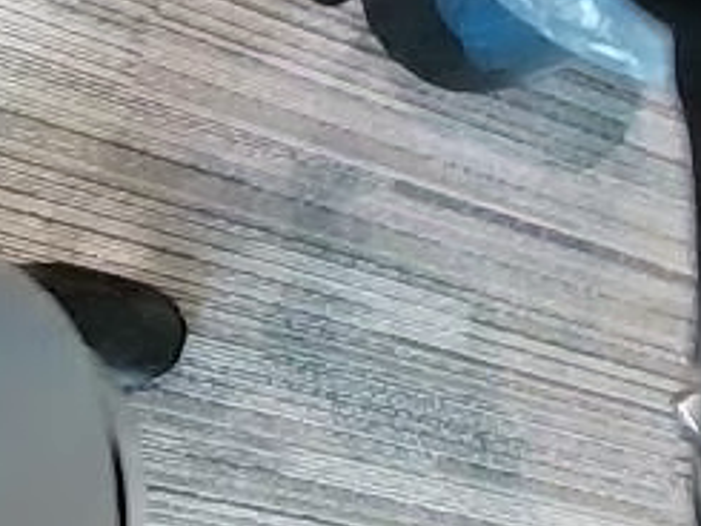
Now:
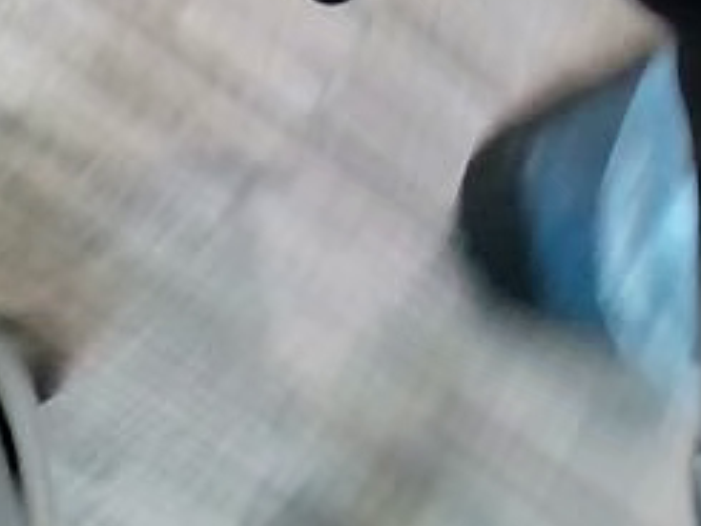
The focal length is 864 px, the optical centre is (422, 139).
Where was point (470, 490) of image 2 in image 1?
[443, 237]
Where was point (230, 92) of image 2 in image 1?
out of view
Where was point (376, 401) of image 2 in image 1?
[323, 181]
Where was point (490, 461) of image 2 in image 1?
[454, 206]
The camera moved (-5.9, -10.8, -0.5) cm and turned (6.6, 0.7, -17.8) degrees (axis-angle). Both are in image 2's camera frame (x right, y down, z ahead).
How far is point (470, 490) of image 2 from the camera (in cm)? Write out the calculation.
Same point in image 1: (443, 237)
Lens distortion: small
Corrected for the turn = (443, 237) rotated by (-6.6, -0.7, 17.8) degrees = (386, 338)
Shift in y = 338 − 490 = -152 px
Pixels from centre = 338 − 139 = 199 px
Depth = (focal length × move down − pixels from centre × move ahead) ÷ shift = (864 × (-10.8) − 199 × (-0.5)) ÷ (-152) = (-9331.2 − (-99.5)) ÷ (-152) = -9231.7 ÷ (-152) = 60.7 cm
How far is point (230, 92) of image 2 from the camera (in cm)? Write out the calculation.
Same point in image 1: out of view, so can't triangulate
Estimated depth ≈ 59.0 cm
